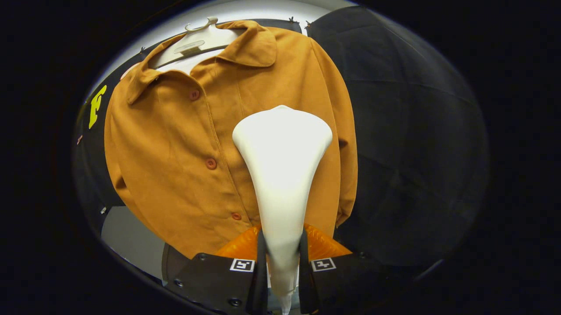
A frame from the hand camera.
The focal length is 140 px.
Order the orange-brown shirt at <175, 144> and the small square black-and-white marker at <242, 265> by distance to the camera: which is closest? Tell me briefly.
The small square black-and-white marker, it seems.
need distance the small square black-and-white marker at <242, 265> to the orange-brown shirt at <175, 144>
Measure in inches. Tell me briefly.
Close to 7 inches.
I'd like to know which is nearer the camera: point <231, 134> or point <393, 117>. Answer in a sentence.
That's point <231, 134>.
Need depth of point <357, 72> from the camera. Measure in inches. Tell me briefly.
Depth: 19 inches.
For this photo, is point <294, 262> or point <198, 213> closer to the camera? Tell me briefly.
Point <294, 262>, by the look of it.
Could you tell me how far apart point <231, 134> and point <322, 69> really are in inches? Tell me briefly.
~7 inches
